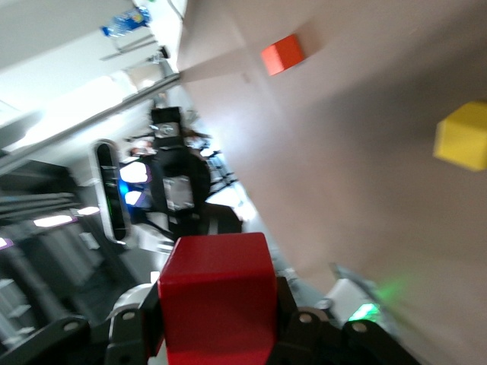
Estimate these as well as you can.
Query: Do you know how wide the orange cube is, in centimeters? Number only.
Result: 5.0
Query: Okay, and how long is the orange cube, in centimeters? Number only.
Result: 7.5
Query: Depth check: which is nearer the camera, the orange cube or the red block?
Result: red block
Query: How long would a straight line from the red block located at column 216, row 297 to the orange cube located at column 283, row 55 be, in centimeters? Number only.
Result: 49.2
